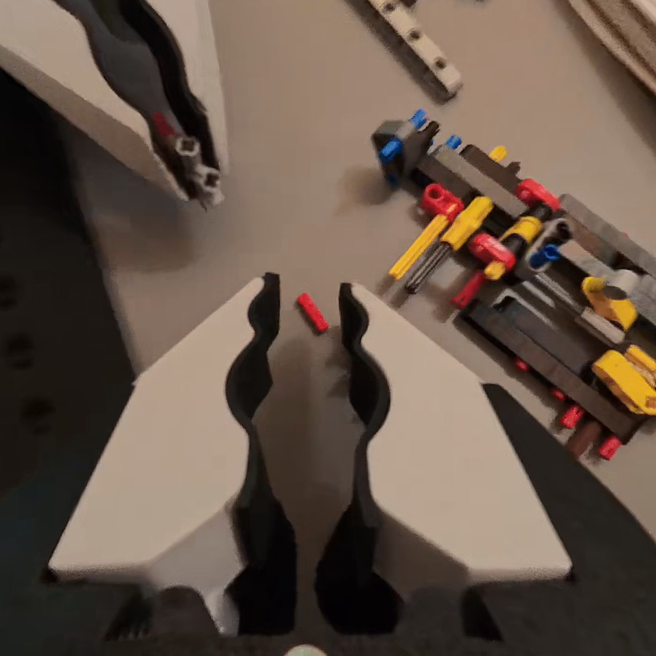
Comparing how far point 644,125 and point 512,225 are from the camera, the farther is point 644,125.
In the depth comparison of point 90,639 and point 342,56, the closer one is point 90,639.
Point 587,636 is at a depth of 56 mm.
Point 277,480 has a depth from the camera of 167 mm.
The distance from the camera to point 511,135 comes out to 202 mm.
Measured point to point, point 512,225 and point 511,135 are 52 mm apart.
